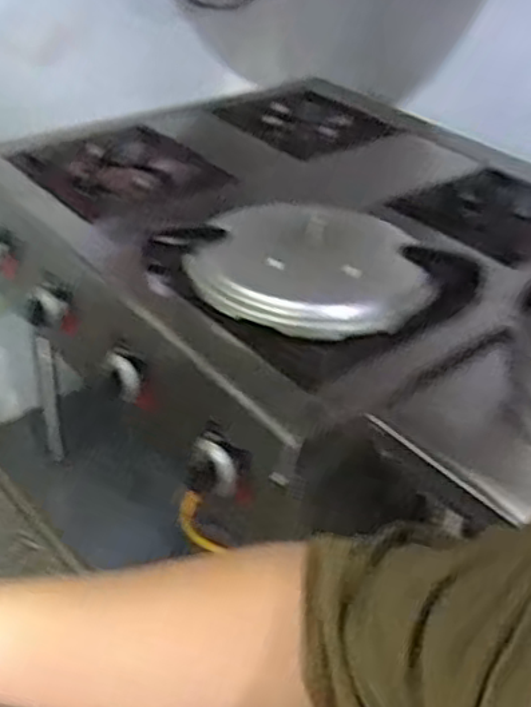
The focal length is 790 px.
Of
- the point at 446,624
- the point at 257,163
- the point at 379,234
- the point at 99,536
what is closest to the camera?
the point at 446,624

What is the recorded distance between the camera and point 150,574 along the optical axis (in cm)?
40.5

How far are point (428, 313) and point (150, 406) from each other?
40.4 cm

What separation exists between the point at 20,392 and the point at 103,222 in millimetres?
841

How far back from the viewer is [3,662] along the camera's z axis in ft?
1.300

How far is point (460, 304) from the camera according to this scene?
3.577ft

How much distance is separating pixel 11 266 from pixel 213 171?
0.401 m

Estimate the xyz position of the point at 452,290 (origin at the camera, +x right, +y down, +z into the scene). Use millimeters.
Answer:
(259, -87, 1105)

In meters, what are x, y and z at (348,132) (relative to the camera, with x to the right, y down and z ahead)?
(0.179, -0.477, 1.710)

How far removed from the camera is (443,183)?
1.502 meters

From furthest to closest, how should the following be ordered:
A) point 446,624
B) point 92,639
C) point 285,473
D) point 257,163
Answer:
point 257,163 > point 285,473 > point 92,639 > point 446,624

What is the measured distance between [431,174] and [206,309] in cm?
68.8

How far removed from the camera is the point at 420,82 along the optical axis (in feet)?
7.483

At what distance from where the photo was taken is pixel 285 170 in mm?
1468

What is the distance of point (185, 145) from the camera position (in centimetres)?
151.1

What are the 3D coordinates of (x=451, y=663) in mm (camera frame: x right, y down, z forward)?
(64, 107, 276)

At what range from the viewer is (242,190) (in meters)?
1.419

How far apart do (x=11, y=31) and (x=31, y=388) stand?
33.81 inches

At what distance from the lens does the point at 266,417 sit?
919 mm

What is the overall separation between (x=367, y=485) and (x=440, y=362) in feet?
0.596

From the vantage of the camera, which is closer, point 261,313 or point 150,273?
point 261,313

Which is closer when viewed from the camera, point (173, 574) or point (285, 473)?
point (173, 574)
